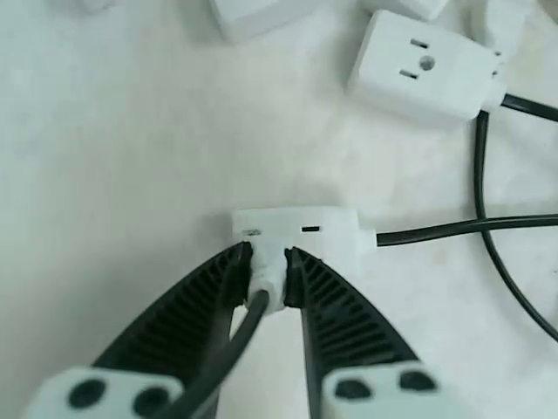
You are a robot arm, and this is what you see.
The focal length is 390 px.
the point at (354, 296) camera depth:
105 mm
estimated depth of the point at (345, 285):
111 mm
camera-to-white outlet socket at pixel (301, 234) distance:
149 mm
